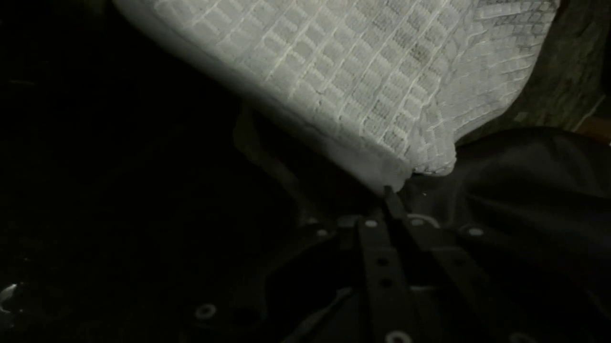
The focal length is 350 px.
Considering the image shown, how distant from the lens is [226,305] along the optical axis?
0.087m

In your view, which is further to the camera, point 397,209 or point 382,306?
point 397,209

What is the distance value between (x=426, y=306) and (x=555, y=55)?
0.478 m

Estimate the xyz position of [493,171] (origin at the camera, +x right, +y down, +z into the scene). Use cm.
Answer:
(22.1, -0.1, 41.7)

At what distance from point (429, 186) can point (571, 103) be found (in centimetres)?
30.7

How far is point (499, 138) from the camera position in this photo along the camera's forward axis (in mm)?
420

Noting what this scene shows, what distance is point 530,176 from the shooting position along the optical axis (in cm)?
41.8

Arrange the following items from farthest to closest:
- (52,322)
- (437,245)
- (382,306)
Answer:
(52,322)
(437,245)
(382,306)

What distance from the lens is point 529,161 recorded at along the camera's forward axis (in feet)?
1.370

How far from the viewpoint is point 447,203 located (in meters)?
0.398

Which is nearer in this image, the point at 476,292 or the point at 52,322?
the point at 476,292

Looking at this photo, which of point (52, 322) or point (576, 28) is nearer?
point (52, 322)

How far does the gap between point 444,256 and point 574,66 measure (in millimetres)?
523

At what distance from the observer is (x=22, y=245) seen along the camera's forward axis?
0.186 metres

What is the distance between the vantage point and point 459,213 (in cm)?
41.0

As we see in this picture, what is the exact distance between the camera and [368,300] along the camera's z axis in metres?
0.081

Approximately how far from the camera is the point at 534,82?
43.0cm

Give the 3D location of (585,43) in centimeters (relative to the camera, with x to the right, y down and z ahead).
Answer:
(37.1, -17.4, 46.8)

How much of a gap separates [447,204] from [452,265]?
12.81 inches

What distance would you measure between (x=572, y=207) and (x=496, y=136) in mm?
111

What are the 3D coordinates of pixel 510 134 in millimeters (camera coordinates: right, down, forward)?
(246, -47, 425)

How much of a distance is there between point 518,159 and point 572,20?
186mm

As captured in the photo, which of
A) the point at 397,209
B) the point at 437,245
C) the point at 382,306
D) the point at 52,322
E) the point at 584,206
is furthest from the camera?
the point at 584,206
